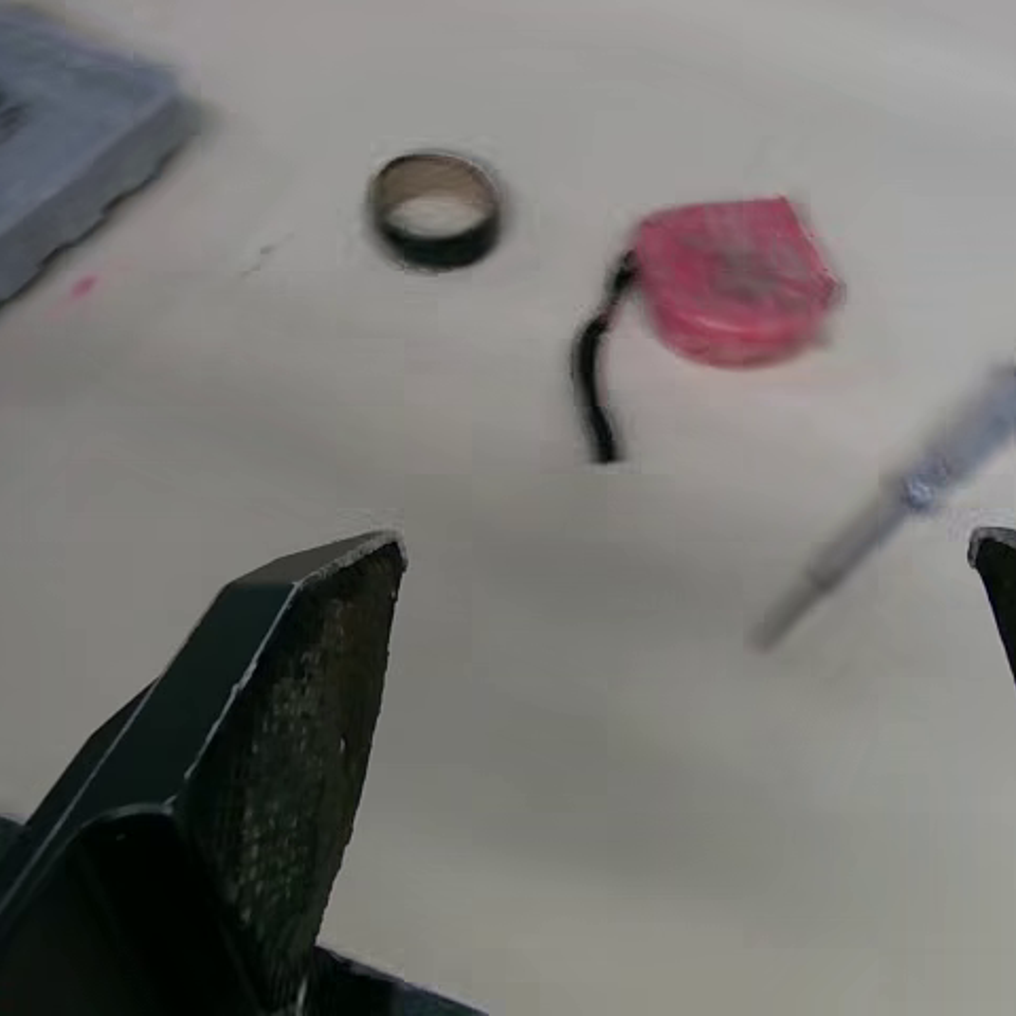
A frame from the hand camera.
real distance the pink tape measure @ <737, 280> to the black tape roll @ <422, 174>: 107 millimeters.
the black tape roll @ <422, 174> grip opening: 39 millimeters.
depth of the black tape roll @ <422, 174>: 265 millimeters.
